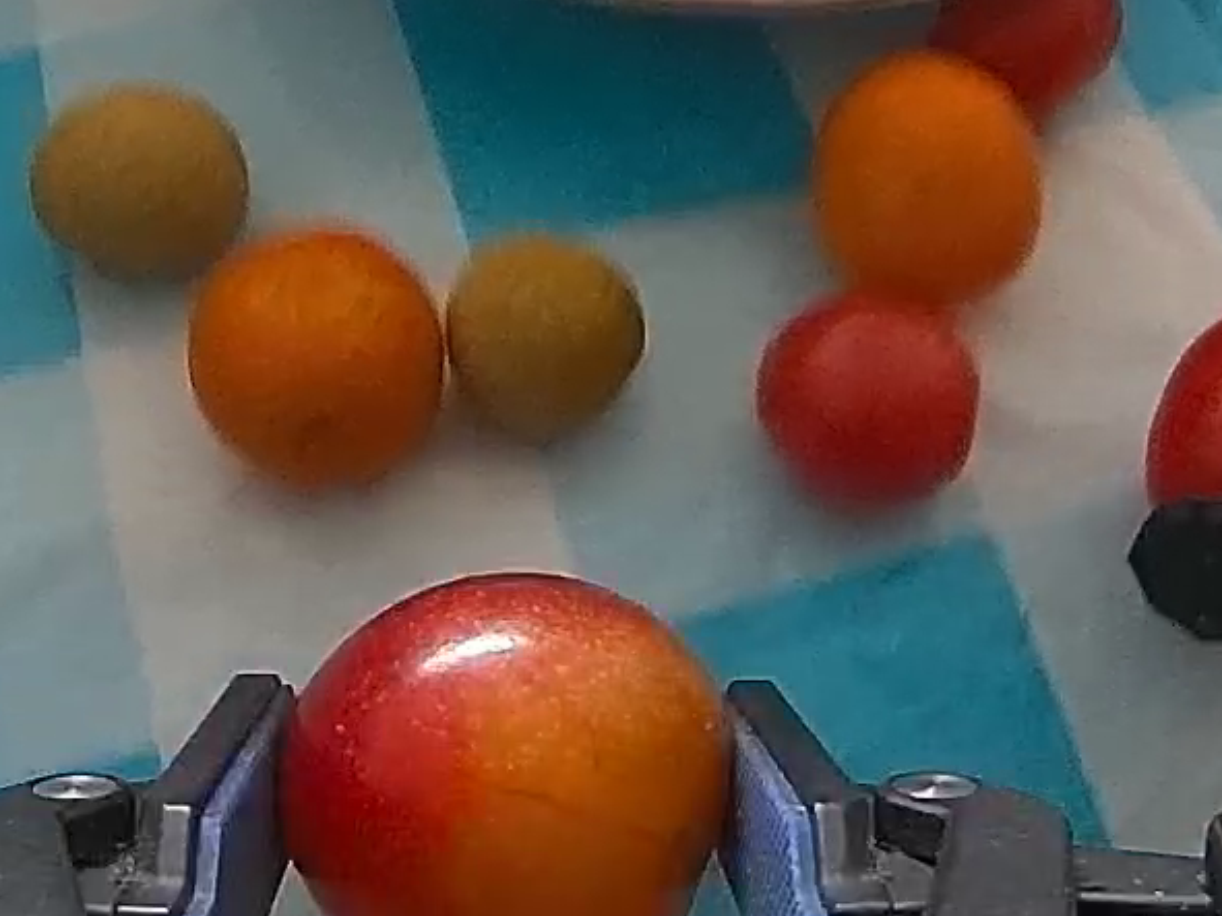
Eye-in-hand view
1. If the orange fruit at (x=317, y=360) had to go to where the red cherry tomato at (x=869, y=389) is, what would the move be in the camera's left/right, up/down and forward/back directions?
right by 68 mm; down by 4 mm; forward by 4 mm
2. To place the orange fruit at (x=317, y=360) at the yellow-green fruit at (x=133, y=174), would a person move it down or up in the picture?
up
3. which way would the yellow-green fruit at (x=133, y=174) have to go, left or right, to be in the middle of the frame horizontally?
right
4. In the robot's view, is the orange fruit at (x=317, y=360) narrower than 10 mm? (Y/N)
N
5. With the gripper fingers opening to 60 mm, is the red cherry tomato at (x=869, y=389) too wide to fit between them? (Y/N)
N
